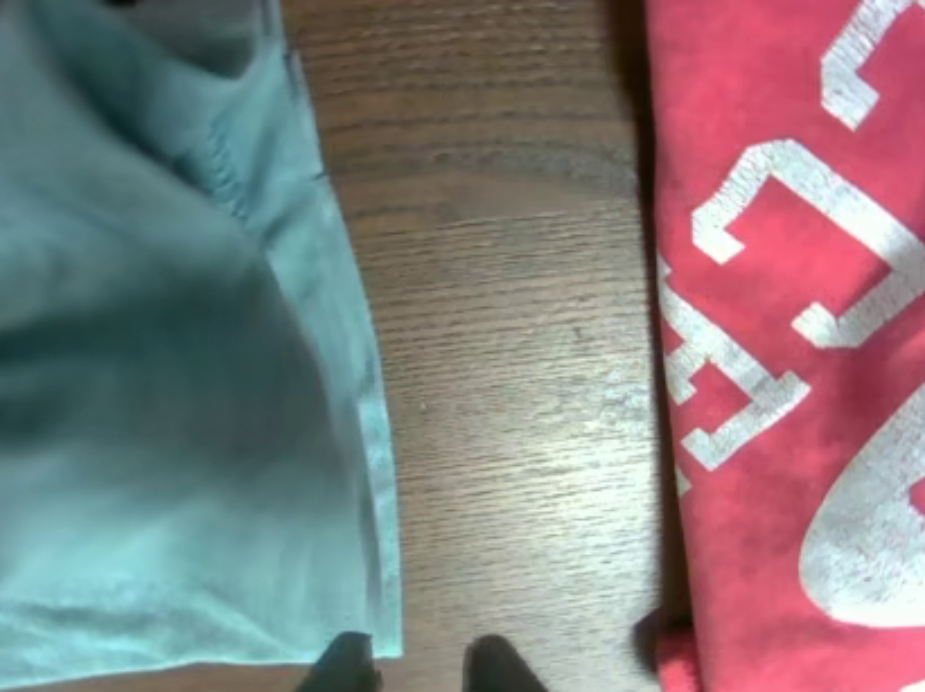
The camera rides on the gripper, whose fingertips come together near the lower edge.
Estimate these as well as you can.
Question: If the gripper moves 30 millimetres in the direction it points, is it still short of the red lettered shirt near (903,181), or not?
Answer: yes

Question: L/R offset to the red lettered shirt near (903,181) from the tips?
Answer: 9.7 centimetres to the right to line up with the red lettered shirt near (903,181).

